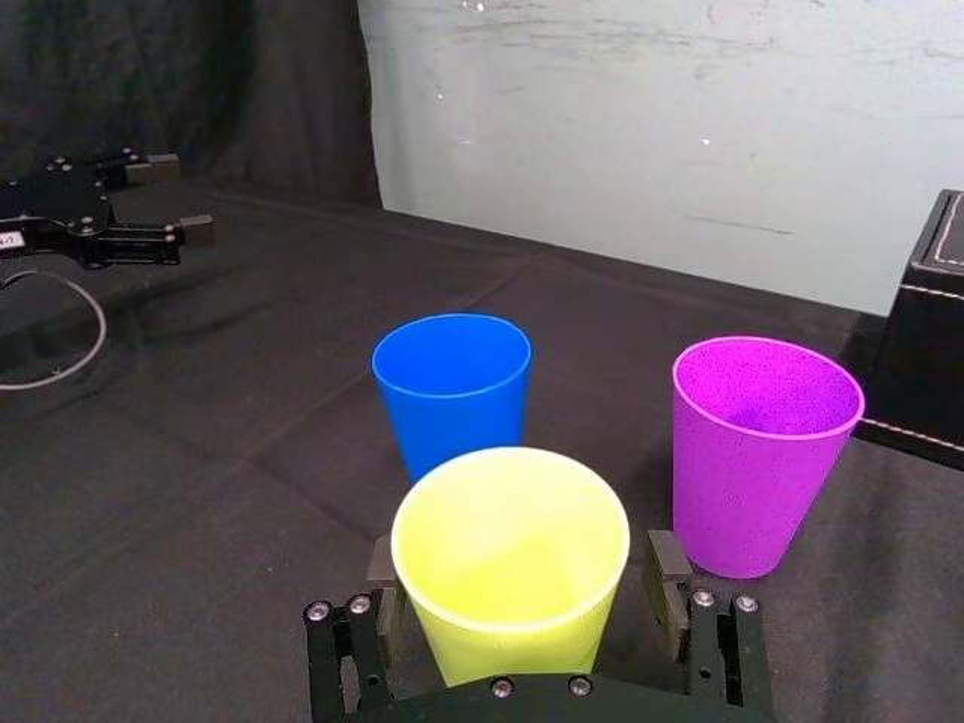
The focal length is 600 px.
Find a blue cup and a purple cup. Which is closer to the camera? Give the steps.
Blue cup: pixel (449, 369), depth ≈ 27.6 cm
Purple cup: pixel (768, 413), depth ≈ 24.6 cm
Compare the depths: 24.6 < 27.6
Answer: purple cup
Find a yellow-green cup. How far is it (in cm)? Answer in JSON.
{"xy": [509, 538], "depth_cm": 19.5}
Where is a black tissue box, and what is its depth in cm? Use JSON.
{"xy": [915, 384], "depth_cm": 27.4}
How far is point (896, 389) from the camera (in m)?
0.280
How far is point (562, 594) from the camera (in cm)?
19.7
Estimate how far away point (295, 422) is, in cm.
33.7
